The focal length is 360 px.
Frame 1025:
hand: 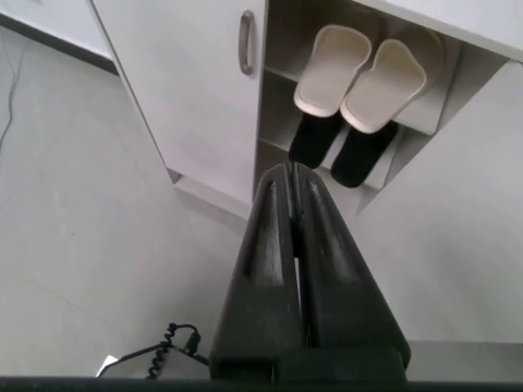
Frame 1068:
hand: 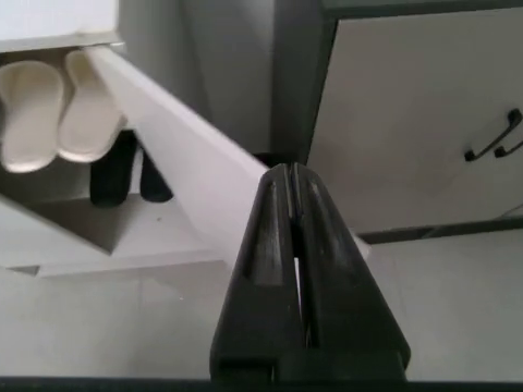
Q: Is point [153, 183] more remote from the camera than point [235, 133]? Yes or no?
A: no
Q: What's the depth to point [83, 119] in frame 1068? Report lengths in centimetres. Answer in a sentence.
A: The camera sees point [83, 119] in frame 1068 at a depth of 49.2 cm.
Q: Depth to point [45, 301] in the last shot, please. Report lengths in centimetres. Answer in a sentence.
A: From the look of it, point [45, 301] in the last shot is 104.8 cm from the camera.
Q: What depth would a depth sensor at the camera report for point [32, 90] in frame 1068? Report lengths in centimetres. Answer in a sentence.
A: Measured from the camera, point [32, 90] in frame 1068 is 51.0 cm away.
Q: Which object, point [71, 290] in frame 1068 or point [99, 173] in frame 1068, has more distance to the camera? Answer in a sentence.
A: Ranking point [71, 290] in frame 1068 and point [99, 173] in frame 1068 by depth, the farther comes out as point [71, 290] in frame 1068.
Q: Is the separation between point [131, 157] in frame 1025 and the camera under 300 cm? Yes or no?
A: yes
